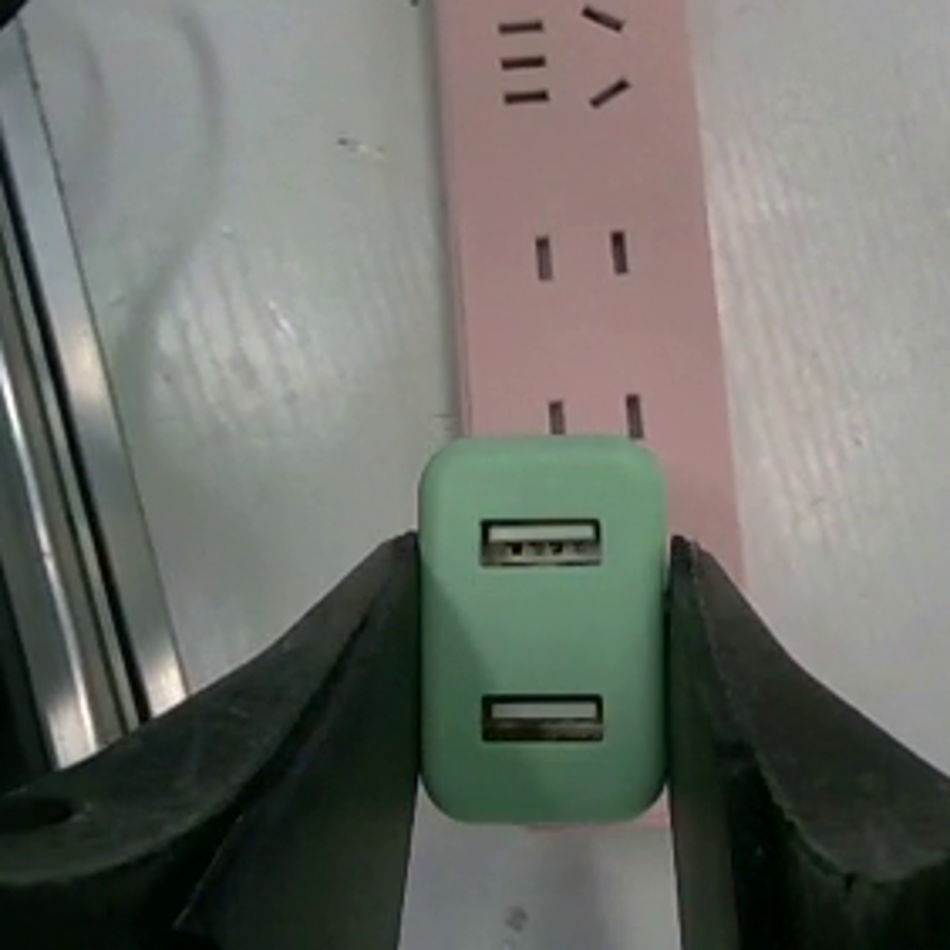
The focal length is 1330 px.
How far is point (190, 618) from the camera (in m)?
0.240
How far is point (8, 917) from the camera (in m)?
0.033
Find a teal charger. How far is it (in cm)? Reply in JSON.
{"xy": [540, 530], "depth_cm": 13.7}
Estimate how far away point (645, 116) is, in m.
0.226
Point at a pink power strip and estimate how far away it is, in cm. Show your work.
Pixel: (577, 203)
Edges: (447, 144), (695, 121)
Apparent size = sqrt((695 - 447)^2 + (144 - 121)^2) = 249 px
Real size: about 4.3 cm
Depth = focal length * real size / apparent size = 1330 * 4.3 / 249 = 23.0 cm
